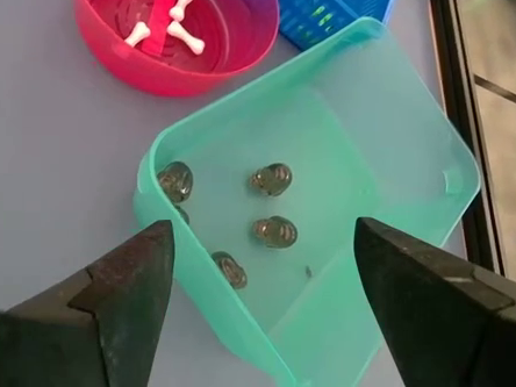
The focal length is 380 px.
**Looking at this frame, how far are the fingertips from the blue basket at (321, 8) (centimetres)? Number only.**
19.2

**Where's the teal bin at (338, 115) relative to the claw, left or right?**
right

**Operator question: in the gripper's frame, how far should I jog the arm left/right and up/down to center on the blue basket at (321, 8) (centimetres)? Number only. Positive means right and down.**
[5.1, -7.3]

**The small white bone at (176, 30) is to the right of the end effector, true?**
Nope

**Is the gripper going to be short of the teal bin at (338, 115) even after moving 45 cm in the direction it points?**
Nope

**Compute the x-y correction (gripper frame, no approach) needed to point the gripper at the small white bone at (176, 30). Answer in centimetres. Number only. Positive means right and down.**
[-4.1, -5.9]

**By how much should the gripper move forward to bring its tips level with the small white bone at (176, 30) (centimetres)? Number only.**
15.0

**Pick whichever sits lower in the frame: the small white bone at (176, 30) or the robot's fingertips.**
The robot's fingertips

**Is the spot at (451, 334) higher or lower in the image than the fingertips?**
Lower

